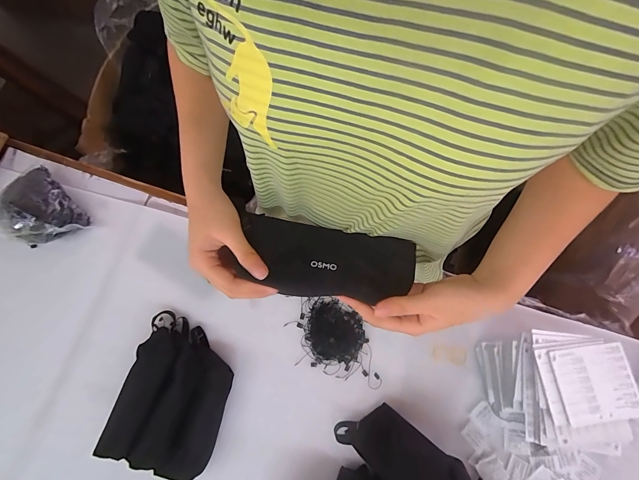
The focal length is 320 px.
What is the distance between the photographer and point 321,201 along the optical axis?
31.3 cm

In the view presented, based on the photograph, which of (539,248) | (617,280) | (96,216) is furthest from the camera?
(617,280)

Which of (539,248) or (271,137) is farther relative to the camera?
(539,248)

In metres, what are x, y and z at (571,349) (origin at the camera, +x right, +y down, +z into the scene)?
(0.332, 0.144, 0.428)

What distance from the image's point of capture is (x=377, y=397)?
0.526 m

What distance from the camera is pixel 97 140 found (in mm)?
900

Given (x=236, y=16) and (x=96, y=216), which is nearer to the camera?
(x=236, y=16)

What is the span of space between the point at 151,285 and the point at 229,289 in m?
0.338

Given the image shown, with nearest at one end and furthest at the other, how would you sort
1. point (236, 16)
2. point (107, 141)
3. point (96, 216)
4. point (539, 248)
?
point (236, 16) → point (539, 248) → point (96, 216) → point (107, 141)

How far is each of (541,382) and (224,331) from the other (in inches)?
18.80

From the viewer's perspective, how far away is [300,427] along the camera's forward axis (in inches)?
20.32

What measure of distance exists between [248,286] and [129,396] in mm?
323

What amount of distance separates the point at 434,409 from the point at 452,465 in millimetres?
123

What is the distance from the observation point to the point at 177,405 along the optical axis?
18.99 inches

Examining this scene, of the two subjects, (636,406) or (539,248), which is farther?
(636,406)

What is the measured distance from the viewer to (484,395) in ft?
1.710

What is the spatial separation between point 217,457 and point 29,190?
1.891 ft

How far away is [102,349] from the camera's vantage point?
0.539 meters

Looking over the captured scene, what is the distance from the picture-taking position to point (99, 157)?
88.5 centimetres

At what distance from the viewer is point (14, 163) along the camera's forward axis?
0.646 meters

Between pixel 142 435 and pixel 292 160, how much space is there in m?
0.472

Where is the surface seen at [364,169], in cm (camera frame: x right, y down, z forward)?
(3.3, -5.2, 23.8)

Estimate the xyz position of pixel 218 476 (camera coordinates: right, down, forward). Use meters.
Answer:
(-0.158, 0.369, 0.489)
